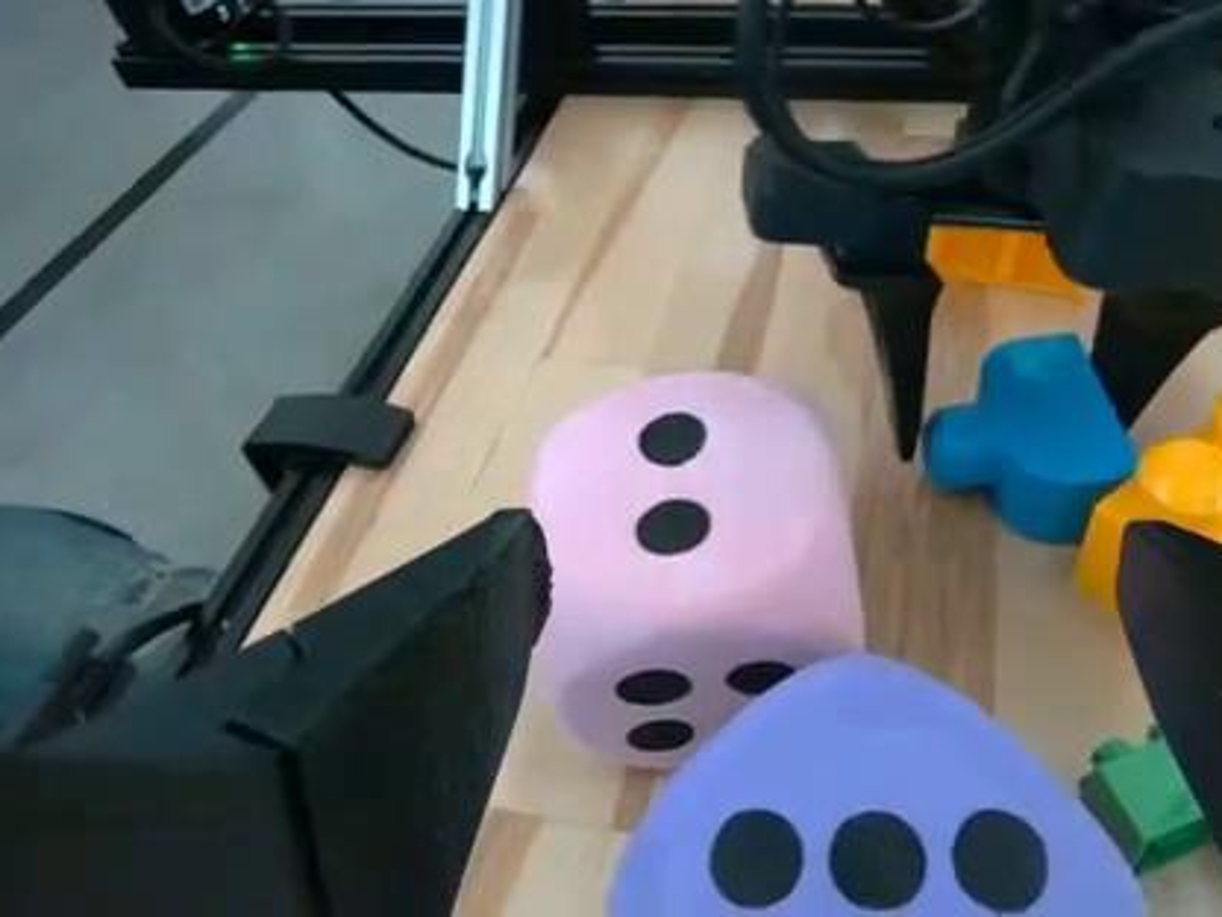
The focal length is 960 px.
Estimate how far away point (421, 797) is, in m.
0.077
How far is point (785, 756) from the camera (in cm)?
18.3
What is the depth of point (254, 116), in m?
2.208
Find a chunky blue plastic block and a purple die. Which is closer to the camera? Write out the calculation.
Chunky blue plastic block: pixel (1032, 448), depth ≈ 28.9 cm
Purple die: pixel (865, 800), depth ≈ 17.6 cm
Depths: 17.6 < 28.9
Closer to the camera: purple die
